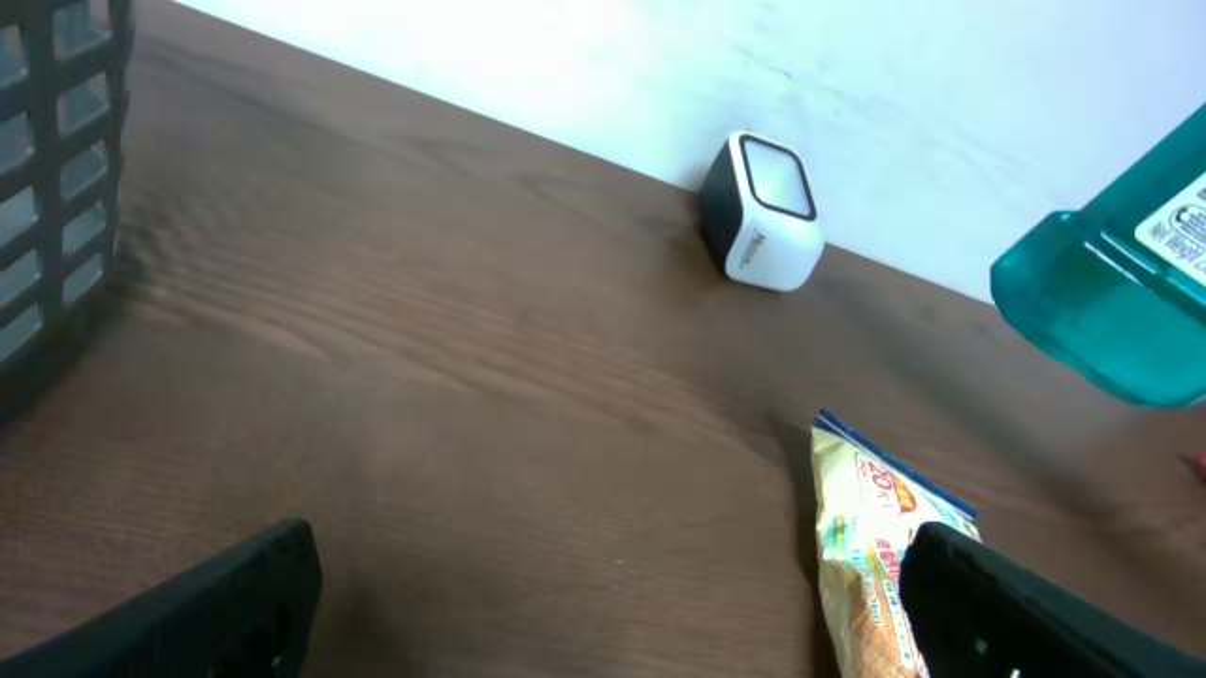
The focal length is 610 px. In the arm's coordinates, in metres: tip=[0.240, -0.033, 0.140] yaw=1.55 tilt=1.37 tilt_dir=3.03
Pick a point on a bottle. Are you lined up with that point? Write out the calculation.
Bottle: at (1099, 281)
Spot straight below the gripper: below the picture
Gap right in the picture ≈ 0.138 m
Gap up in the picture ≈ 0.098 m
Picture right, in the arm's axes = (cos(yaw), sin(yaw)) = (cos(1.55), sin(1.55)) = (0.021, 1.000)
Picture up, in the arm's axes = (-sin(yaw), cos(yaw)) = (-1.000, 0.021)
Move = gap right × picture right + gap up × picture up = 0.138 × (0.021, 1.000) + 0.098 × (-1.000, 0.021) = (-0.095, 0.140) m
Goal = tip + move = (0.240, -0.033) + (-0.095, 0.140) = (0.145, 0.107) m
Length of the move = √((-0.095)² + 0.140²) = 0.169 m
Lined up (within 0.02 m)? 0.169 ≥ 0.02, so no
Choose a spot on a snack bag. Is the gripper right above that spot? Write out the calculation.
Snack bag: at (877, 500)
Spot straight below the gripper: below the picture
Gap right in the picture ≈ 0.202 m
Gap up in the picture ≈ 0.146 m
Picture right, in the arm's axes = (cos(yaw), sin(yaw)) = (cos(1.55), sin(1.55)) = (0.021, 1.000)
Picture up, in the arm's axes = (-sin(yaw), cos(yaw)) = (-1.000, 0.021)
Move = gap right × picture right + gap up × picture up = 0.202 × (0.021, 1.000) + 0.146 × (-1.000, 0.021) = (-0.142, 0.205) m
Goal = tip + move = (0.240, -0.033) + (-0.142, 0.205) = (0.098, 0.172) m
Length of the move = √((-0.142)² + 0.205²) = 0.249 m
Lined up (within 0.02 m)? 0.249 ≥ 0.02, so no
